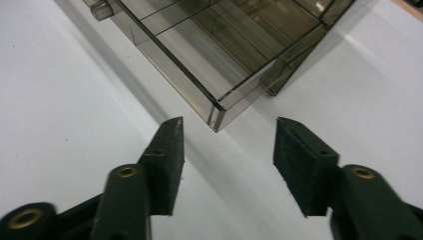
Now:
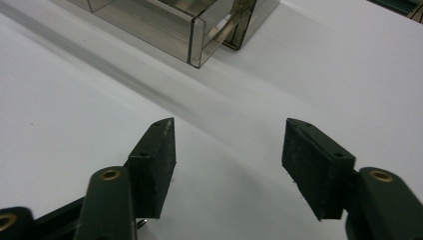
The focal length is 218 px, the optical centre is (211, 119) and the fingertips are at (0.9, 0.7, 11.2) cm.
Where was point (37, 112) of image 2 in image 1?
[72, 129]
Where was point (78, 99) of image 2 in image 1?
[107, 122]
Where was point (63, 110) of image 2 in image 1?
[92, 131]
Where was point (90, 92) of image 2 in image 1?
[119, 116]
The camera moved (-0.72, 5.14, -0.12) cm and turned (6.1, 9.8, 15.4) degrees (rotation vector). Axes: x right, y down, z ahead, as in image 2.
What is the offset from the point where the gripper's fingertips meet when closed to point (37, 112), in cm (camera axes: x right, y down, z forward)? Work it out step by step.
Same point in image 1: (72, 129)
Lens distortion: small
Corrected for the turn = (72, 129) rotated by (-6.1, -9.8, -15.4) degrees = (22, 204)
Shift in y = 204 − 112 = 92 px
Pixels from centre = 204 − 119 = 85 px
Depth = (focal length × move down − pixels from centre × move ahead) / shift = (218 × 5.14 − 85 × (-0.12)) / 92 = (1120.52 − (-10.2)) / 92 = 1130.72 / 92 = 12.3 cm
Right of the camera = (x − centre x) × depth / focal length = (37 − 211) × 12.3 / 218 = -9.8 cm
Down from the camera = (y − centre y) × depth / focal length = (112 − 119) × 12.3 / 218 = -0.4 cm
From the fingertips = (right, down, depth) − fingertips = (-9.8, -0.4, 12.3) − (0.9, 0.7, 11.2) = (-10.7, -1.1, 1.1) cm
If I closed now, would that point be between the fingertips? no
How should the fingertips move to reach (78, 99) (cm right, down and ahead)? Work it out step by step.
Same point in image 1: (107, 122)
Lens distortion: small
Corrected for the turn = (107, 122) rotated by (-6.1, -9.8, -15.4) degrees = (64, 183)
Shift in y = 183 − 99 = 84 px
Pixels from centre = 183 − 119 = 64 px
Depth = (focal length × move down − pixels from centre × move ahead) / shift = (218 × 5.14 − 64 × (-0.12)) / 84 = (1120.52 − (-7.68)) / 84 = 1128.2 / 84 = 13.4 cm
Right of the camera = (x − centre x) × depth / focal length = (78 − 211) × 13.4 / 218 = -8.2 cm
Down from the camera = (y − centre y) × depth / focal length = (99 − 119) × 13.4 / 218 = -1.2 cm
From the fingertips = (right, down, depth) − fingertips = (-8.2, -1.2, 13.4) − (0.9, 0.7, 11.2) = (-9.1, -1.9, 2.2) cm
If I closed now, would that point be between the fingertips? no
